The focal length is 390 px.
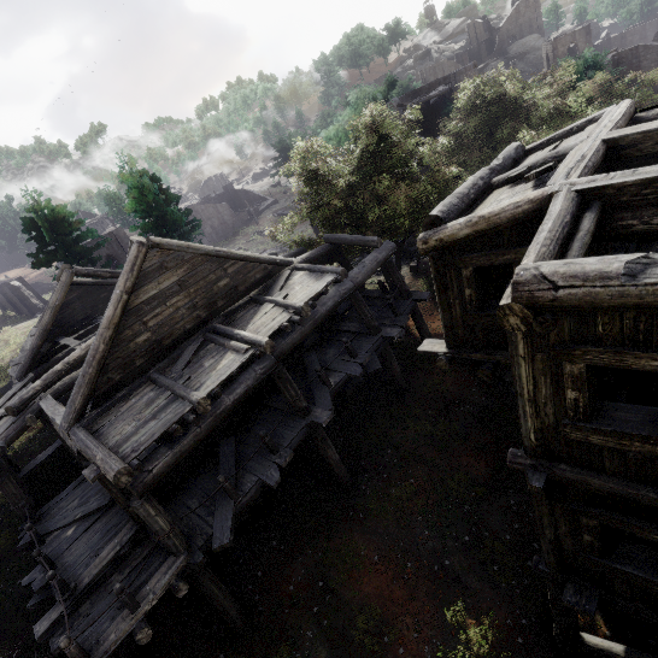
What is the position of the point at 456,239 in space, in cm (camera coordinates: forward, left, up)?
(709, -229, 163)

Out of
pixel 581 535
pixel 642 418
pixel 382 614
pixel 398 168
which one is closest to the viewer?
pixel 642 418

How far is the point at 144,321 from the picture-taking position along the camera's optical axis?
10.5m

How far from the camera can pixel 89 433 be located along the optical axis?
9033mm

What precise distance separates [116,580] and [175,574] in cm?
198

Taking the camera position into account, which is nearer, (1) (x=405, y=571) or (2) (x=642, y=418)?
(2) (x=642, y=418)

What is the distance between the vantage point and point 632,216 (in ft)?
17.2

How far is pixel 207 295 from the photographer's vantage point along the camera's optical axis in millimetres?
11850

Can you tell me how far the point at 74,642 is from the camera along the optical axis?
725 centimetres

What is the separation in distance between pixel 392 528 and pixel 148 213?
25370 mm

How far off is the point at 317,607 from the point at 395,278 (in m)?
10.8

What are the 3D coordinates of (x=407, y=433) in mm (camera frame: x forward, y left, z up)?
(13379, -2691, -3583)

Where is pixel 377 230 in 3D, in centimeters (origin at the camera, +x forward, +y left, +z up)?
(1789, -221, 454)

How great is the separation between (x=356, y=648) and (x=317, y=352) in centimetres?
855

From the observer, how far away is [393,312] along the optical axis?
14.6m

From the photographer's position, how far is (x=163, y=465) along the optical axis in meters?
8.46

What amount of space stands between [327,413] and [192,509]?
14.2 feet

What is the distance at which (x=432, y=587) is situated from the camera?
9.86 metres

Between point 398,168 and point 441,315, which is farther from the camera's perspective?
point 398,168

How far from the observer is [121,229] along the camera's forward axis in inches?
1709

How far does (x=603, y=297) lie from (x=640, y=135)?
4390 mm

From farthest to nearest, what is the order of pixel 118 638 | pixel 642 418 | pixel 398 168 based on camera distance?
pixel 398 168 → pixel 118 638 → pixel 642 418

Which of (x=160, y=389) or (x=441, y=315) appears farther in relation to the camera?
(x=160, y=389)
